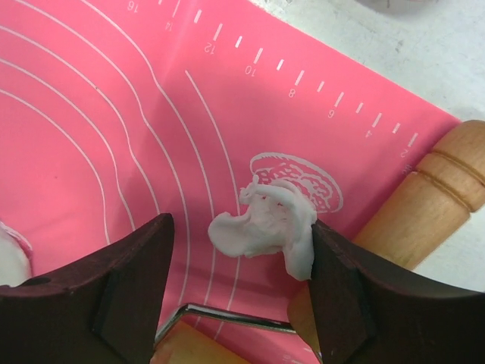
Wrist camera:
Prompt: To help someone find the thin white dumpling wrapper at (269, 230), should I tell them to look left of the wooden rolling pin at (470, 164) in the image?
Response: yes

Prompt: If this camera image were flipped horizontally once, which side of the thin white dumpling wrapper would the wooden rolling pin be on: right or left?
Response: left

